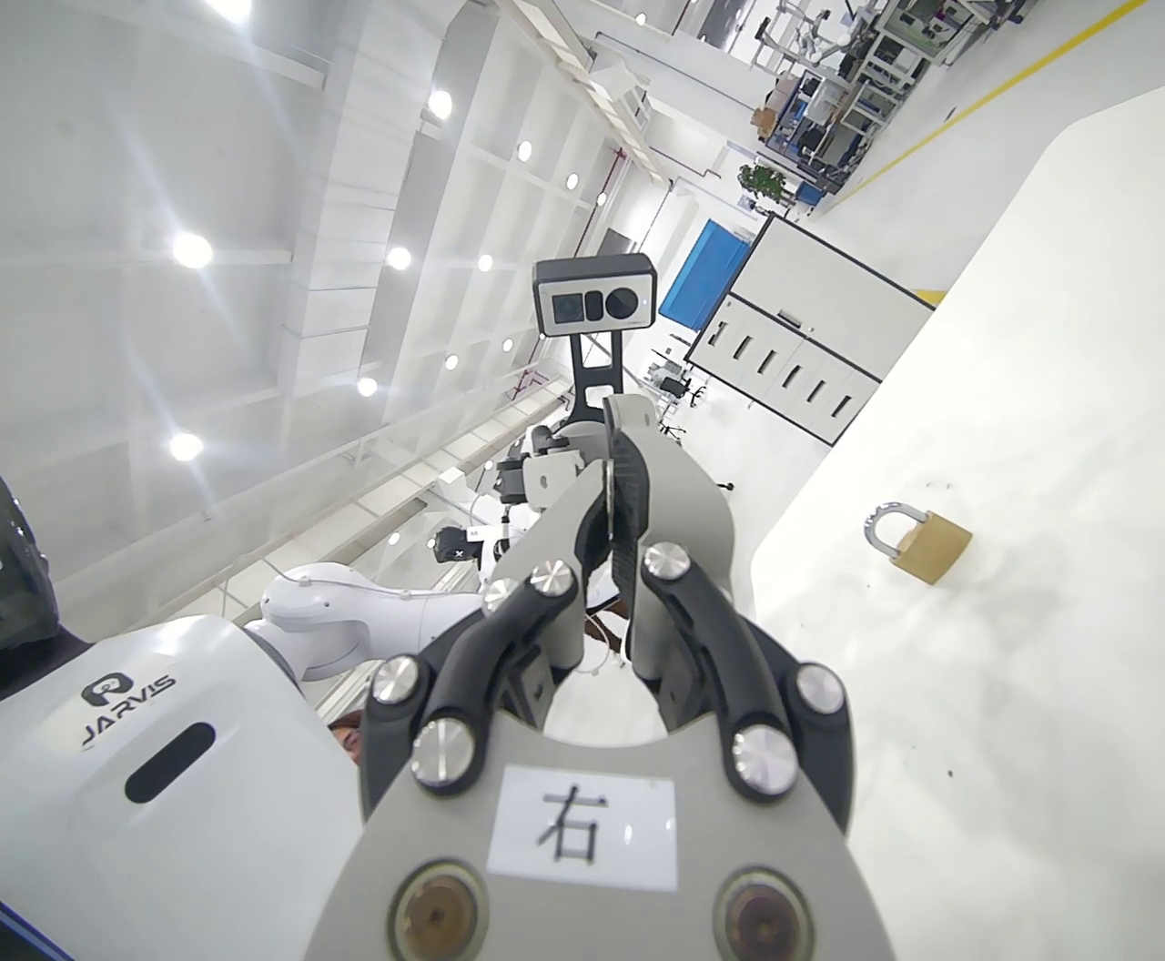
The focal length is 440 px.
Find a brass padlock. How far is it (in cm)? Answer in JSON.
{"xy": [928, 551], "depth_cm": 28.4}
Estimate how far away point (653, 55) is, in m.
4.187
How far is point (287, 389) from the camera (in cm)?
334.3
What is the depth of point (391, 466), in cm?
499.7
